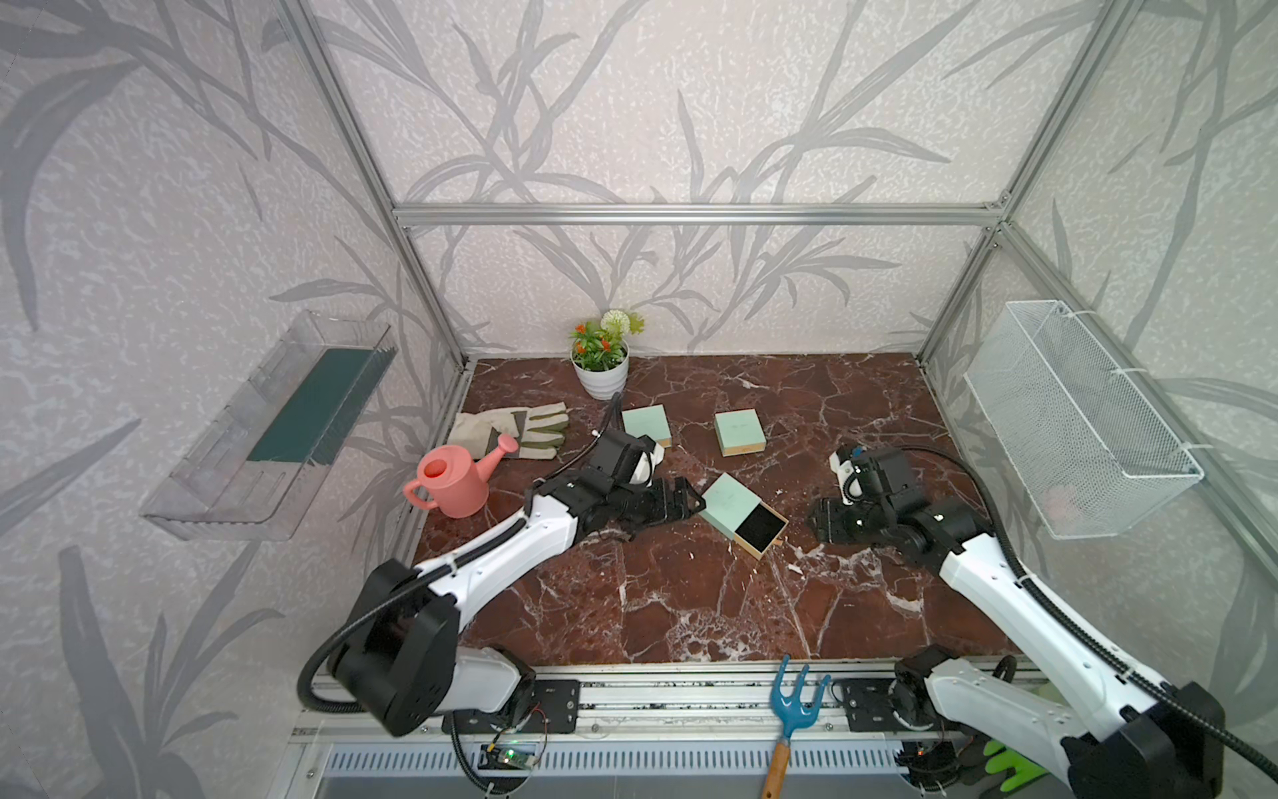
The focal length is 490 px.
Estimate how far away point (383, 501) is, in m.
0.94
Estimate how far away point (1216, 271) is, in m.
0.62
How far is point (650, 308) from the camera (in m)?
1.17
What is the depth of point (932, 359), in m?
1.25
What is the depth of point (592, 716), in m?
0.75
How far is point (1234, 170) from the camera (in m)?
0.59
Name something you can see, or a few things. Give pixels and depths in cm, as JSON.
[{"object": "mint jewelry box", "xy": [740, 433], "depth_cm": 105.5}, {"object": "white wire mesh basket", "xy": [1096, 451], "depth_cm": 63.4}, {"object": "potted plant white pot", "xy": [610, 383], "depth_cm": 110.0}, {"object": "beige gardening gloves", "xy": [538, 431], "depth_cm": 108.4}, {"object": "pink watering can", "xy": [449, 480], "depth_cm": 87.9}]
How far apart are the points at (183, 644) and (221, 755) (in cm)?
17.2
